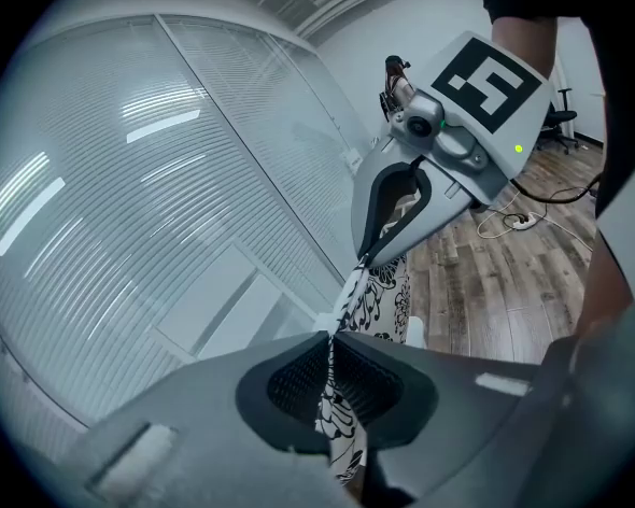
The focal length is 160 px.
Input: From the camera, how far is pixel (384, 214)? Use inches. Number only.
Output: 6
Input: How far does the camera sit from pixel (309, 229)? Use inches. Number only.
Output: 33
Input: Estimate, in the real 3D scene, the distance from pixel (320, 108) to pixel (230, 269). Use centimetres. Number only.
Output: 150
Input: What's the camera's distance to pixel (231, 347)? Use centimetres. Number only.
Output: 40
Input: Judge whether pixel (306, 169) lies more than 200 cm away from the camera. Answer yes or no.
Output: No
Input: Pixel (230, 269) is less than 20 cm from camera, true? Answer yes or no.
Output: No
